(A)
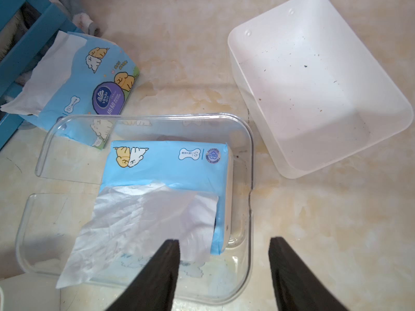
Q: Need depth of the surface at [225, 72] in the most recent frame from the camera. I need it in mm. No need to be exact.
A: 267
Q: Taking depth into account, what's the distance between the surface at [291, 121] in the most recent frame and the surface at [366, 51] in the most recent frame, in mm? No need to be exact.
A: 98
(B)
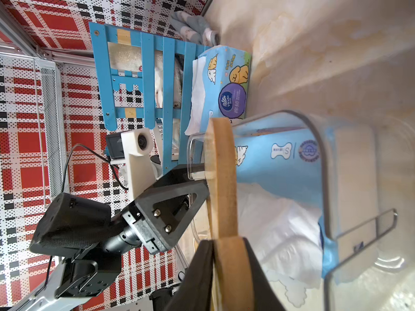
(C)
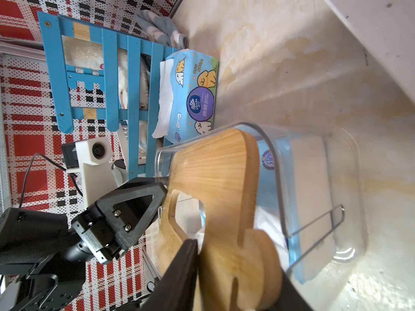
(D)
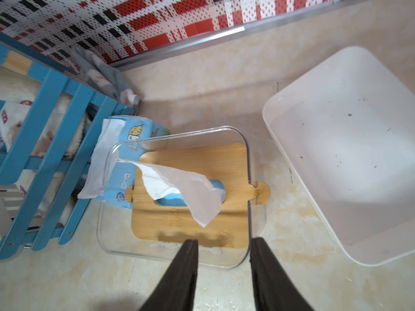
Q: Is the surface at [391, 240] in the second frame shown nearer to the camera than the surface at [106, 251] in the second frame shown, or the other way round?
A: surface at [391, 240] in the second frame shown
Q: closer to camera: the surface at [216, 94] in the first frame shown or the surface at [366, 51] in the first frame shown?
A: surface at [366, 51] in the first frame shown
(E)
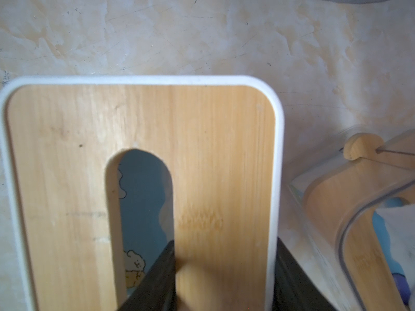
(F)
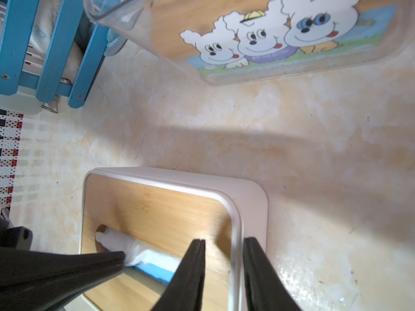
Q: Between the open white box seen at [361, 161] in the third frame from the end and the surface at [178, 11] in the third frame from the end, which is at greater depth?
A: surface at [178, 11] in the third frame from the end
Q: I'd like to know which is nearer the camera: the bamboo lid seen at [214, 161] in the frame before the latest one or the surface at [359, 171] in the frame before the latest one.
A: bamboo lid seen at [214, 161] in the frame before the latest one
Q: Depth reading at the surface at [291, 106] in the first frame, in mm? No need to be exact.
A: 229
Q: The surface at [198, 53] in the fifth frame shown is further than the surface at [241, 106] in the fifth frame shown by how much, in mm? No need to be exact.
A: 103
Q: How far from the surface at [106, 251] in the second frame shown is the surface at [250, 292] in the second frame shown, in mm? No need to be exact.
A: 280
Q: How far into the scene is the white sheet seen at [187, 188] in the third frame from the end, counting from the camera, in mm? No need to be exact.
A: 164
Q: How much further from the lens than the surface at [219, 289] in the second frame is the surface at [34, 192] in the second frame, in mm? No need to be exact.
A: 596
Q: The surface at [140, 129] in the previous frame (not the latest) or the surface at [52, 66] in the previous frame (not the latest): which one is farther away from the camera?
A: surface at [52, 66] in the previous frame (not the latest)
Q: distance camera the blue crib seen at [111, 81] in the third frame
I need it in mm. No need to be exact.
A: 336
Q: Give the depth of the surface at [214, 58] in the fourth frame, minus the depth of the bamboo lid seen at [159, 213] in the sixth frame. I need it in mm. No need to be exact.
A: 200
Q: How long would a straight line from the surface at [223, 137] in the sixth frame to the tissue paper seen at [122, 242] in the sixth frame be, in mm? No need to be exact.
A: 124
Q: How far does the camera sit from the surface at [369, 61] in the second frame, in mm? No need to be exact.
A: 128
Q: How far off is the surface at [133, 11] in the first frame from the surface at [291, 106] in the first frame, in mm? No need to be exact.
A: 341
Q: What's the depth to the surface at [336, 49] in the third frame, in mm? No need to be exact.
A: 139
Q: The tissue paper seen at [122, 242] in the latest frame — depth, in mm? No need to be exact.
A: 151
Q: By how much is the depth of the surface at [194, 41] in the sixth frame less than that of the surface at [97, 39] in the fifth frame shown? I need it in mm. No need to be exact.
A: 73
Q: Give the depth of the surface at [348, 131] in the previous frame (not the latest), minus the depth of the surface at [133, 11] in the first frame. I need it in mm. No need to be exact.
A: -172
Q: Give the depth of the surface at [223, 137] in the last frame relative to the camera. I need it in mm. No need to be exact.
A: 177
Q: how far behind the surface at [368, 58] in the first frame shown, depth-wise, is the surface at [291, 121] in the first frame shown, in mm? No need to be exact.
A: 59
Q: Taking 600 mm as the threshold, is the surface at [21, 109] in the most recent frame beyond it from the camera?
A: nope
